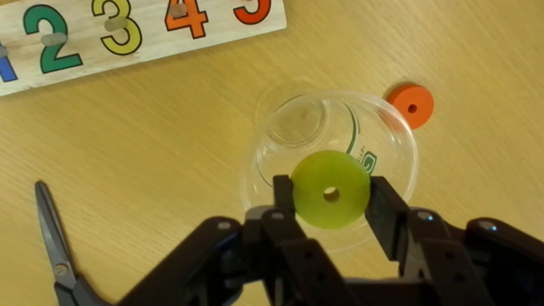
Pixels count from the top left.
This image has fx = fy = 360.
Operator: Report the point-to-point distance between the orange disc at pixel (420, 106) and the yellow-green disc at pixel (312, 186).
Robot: 0.165 m
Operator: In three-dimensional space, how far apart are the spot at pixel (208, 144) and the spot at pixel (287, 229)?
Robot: 0.185 m
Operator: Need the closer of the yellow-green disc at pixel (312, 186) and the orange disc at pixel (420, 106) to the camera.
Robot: the yellow-green disc
